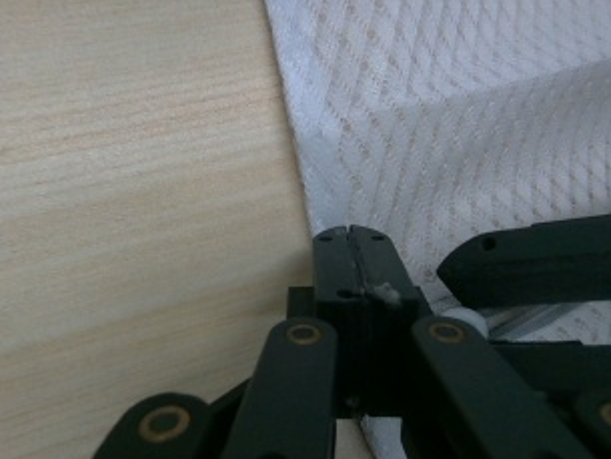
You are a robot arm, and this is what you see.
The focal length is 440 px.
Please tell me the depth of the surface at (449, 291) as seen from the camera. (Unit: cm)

12

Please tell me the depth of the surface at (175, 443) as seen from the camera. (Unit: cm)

5

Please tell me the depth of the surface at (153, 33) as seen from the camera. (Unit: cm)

11

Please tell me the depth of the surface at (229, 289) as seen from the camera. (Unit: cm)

11

